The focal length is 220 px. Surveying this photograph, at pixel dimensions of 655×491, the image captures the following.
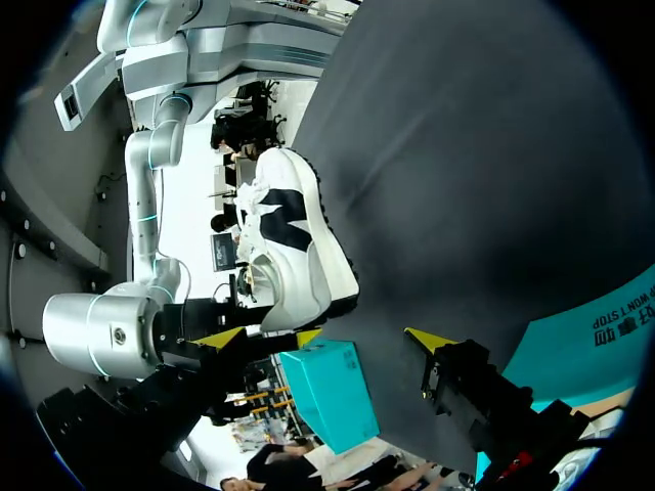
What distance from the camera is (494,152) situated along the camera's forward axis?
0.165 m

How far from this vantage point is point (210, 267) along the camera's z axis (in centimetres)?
298.7

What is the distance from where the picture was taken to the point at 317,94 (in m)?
0.479

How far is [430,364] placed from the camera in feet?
0.233

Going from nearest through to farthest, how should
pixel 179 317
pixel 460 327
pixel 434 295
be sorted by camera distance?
pixel 179 317
pixel 460 327
pixel 434 295

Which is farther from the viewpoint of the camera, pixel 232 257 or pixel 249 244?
pixel 232 257

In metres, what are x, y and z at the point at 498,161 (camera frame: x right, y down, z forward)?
(0.187, -0.097, 0.163)

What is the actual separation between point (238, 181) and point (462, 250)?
342.7cm

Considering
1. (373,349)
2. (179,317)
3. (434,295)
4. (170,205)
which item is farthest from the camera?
(170,205)

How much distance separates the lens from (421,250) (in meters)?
0.293

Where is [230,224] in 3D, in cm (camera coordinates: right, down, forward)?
(-97.2, -26.6, 205.3)

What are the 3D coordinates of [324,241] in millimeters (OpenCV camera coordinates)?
(-1, -10, 262)

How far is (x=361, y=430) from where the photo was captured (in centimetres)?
41.5

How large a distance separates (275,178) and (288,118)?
125.20 inches

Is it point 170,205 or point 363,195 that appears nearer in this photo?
point 363,195

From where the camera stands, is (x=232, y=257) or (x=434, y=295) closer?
(x=434, y=295)

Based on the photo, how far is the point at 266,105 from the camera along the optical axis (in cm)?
348.3

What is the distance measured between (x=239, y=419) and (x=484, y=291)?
3.457 metres

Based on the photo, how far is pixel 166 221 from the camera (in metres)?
2.841

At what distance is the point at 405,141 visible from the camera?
0.916 ft

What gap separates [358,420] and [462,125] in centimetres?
63.9

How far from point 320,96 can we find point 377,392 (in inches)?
30.06

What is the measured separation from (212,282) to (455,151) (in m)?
3.359
